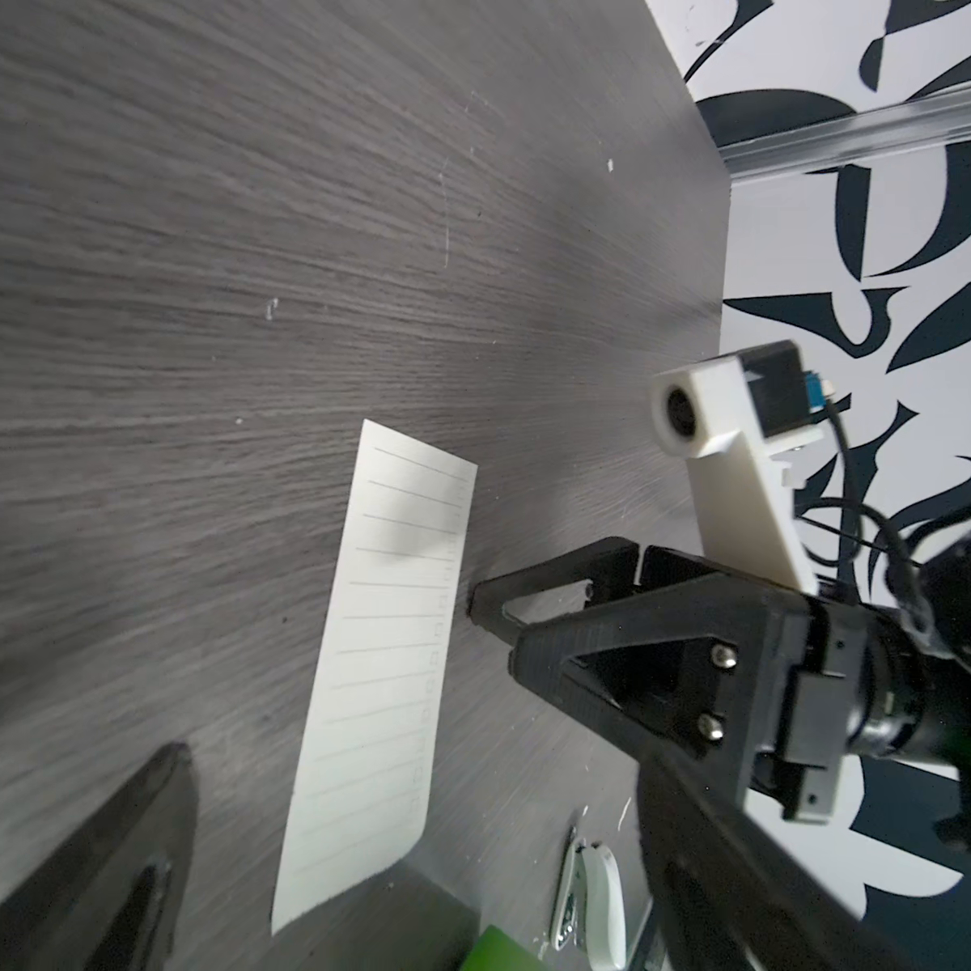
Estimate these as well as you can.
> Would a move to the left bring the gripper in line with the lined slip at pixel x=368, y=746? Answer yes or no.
Yes
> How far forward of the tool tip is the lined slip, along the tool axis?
2.4 inches
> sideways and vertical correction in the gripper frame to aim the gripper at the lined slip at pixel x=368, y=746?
0.5 inches to the left, 2.9 inches down
